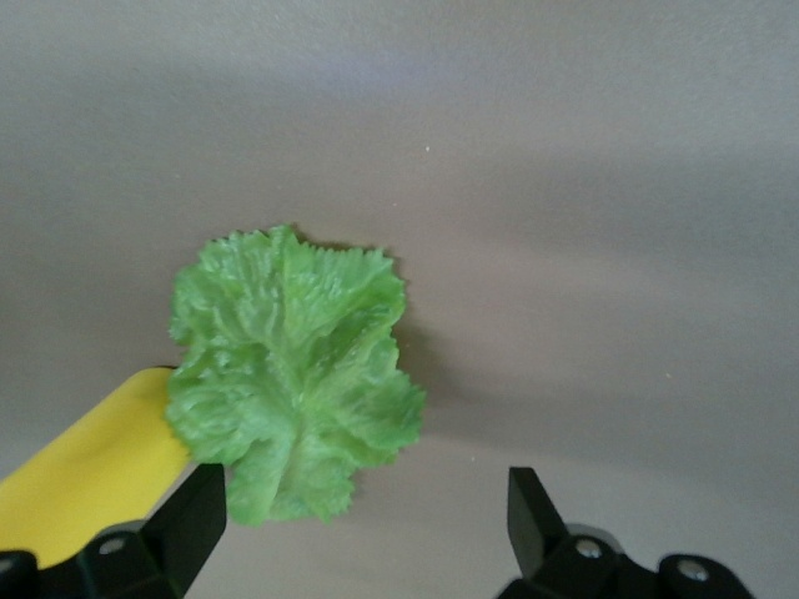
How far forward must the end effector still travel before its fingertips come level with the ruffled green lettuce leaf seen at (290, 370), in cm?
4.6 cm

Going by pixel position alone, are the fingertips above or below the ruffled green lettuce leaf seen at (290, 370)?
below

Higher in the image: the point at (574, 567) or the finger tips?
the finger tips

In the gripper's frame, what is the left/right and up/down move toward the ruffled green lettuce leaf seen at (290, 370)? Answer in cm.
3.7 cm left, then 2.5 cm up

